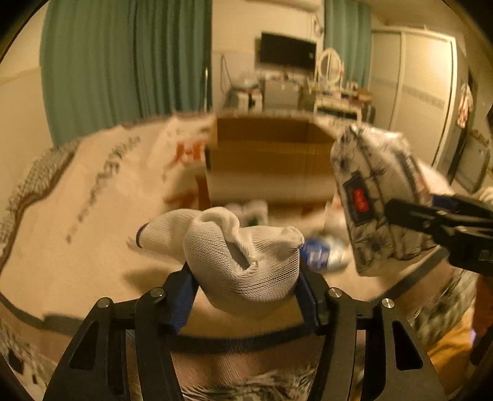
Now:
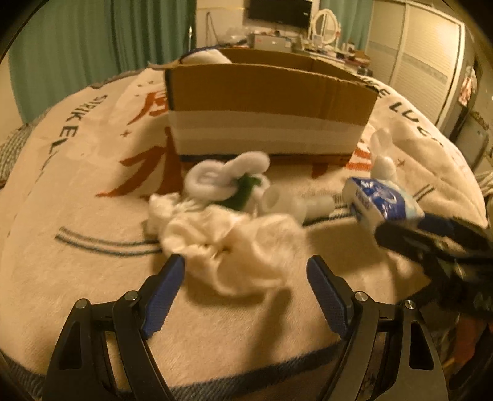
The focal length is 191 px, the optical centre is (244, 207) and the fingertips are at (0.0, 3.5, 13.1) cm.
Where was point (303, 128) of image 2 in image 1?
[293, 184]
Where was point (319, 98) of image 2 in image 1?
[302, 167]
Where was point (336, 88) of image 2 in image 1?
[314, 159]
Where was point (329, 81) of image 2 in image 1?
[308, 155]
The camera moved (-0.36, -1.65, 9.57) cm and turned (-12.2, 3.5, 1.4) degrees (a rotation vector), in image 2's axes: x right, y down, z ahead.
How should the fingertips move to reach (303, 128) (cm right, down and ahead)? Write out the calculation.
In image 1: (293, 184)
Lens distortion: too large to triangulate
Depth ≈ 16.8 cm
Right of the camera ≈ 5.8 cm
Down from the camera ≈ -7.7 cm
From the fingertips = (right, down, depth) - fingertips = (5.8, -7.7, 16.8) - (0.0, 3.5, 13.1) = (5.8, -11.2, 3.7) cm
If I closed now, would that point be between the fingertips? no
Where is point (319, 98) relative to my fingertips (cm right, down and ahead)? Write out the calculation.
In image 1: (302, 167)
Lens distortion: too large to triangulate
Depth ≈ 14.3 cm
Right of the camera ≈ 6.9 cm
Down from the camera ≈ -9.9 cm
From the fingertips = (right, down, depth) - fingertips = (6.9, -9.9, 14.3) - (0.0, 3.5, 13.1) = (6.9, -13.4, 1.2) cm
If I closed now, would that point be between the fingertips? no
